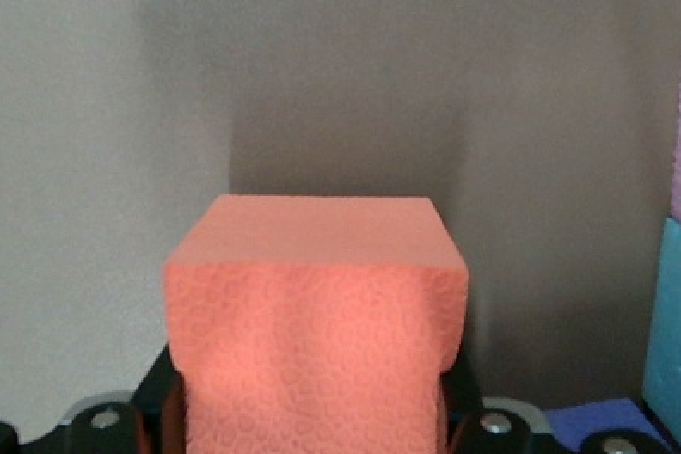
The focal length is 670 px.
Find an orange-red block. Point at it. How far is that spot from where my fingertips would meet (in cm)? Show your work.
Where the fingertips would meet: pixel (317, 383), depth: about 16.4 cm
Orange-red block: pixel (317, 308), depth: about 12.9 cm
Forward = object depth - fingertip depth = 12.9 - 16.4 = -3.5 cm
Right of the fingertips: about 0.2 cm
Down from the fingertips: about -2.8 cm
Straight-line distance = sqrt(forward^2 + right^2 + down^2) = sqrt((-3.5)^2 + 0.2^2 + (-2.8)^2) = 4.5 cm
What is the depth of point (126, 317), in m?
0.20
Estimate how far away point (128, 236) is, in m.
0.20
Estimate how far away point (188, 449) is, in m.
0.13
